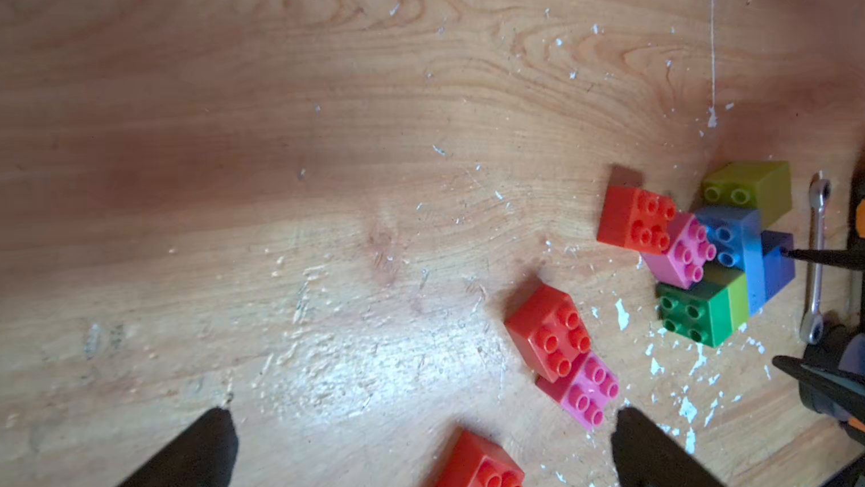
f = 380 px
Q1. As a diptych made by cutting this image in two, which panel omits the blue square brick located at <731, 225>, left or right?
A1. left

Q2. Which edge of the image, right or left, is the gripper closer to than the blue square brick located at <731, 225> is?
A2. left

